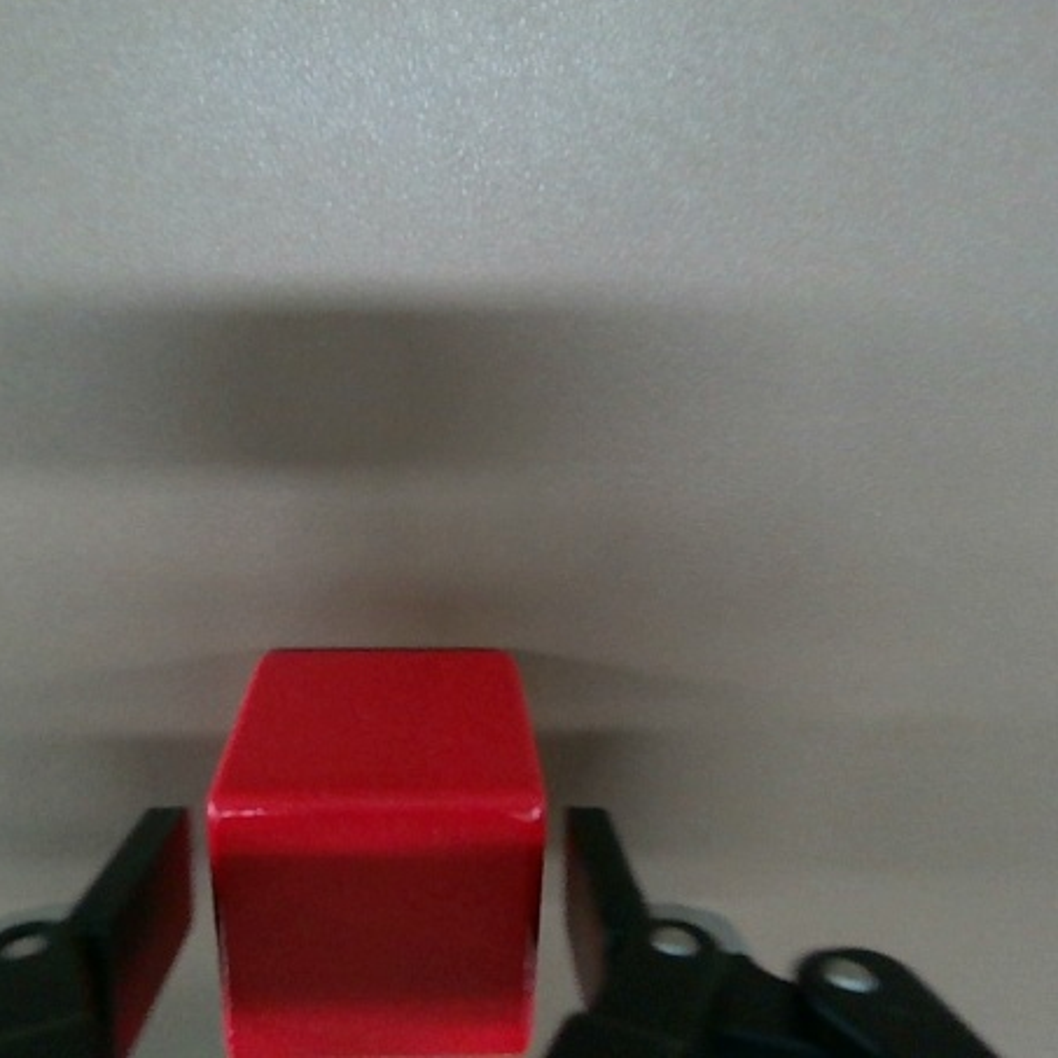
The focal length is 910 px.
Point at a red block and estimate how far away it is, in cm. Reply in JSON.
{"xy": [374, 806], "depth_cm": 12.9}
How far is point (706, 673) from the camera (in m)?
0.174
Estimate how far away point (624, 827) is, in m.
0.184
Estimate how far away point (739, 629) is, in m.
0.171
